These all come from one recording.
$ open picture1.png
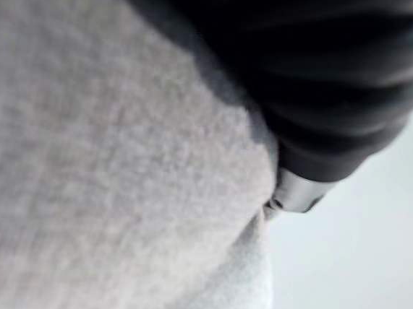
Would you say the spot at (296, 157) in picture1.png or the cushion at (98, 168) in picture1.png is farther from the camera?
The spot at (296, 157) in picture1.png is the more distant one.
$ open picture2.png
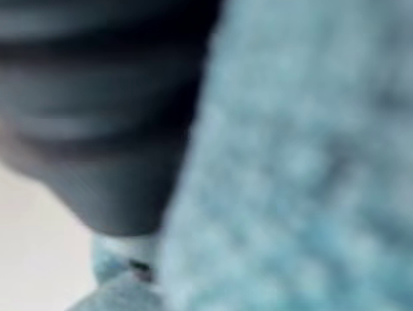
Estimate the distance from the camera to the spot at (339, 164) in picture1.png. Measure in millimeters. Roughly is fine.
69 mm or so.
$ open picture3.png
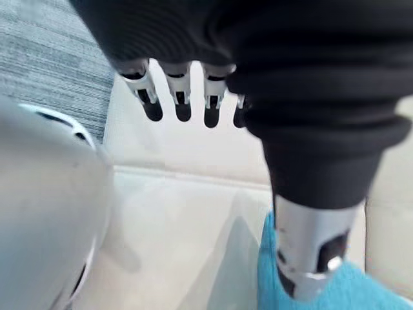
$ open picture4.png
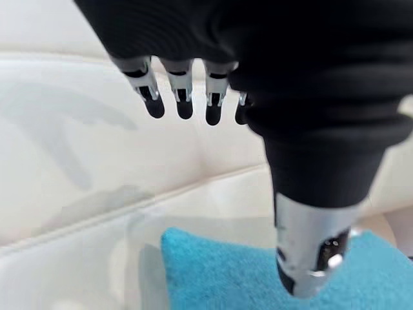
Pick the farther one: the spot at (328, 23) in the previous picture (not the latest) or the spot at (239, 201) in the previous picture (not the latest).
The spot at (239, 201) in the previous picture (not the latest) lies farther out.
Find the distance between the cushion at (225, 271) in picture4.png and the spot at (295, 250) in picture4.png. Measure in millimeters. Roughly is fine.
It's about 135 mm.
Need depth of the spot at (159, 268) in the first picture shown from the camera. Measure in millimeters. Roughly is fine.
The spot at (159, 268) in the first picture shown sits about 61 mm away.
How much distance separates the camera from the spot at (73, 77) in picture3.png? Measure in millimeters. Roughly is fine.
Maybe 510 mm.
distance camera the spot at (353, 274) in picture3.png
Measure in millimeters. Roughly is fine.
It's 154 mm away.
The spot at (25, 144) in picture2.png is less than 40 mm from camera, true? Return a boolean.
False
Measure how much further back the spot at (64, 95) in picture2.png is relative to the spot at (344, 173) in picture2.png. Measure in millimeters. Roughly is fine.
Close to 25 mm.
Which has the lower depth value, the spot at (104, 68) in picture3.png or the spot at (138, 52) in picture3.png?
The spot at (138, 52) in picture3.png is nearer.
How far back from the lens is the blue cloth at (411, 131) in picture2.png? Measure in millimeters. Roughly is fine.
Close to 41 mm.
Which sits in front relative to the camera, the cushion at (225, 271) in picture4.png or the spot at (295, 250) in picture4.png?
The spot at (295, 250) in picture4.png, by the look of it.
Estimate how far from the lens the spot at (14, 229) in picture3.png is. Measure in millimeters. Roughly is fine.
That's 137 mm.
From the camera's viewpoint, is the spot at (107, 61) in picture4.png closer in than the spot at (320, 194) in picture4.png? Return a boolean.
False
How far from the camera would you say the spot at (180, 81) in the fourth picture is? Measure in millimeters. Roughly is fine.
Roughly 141 mm from the viewpoint.
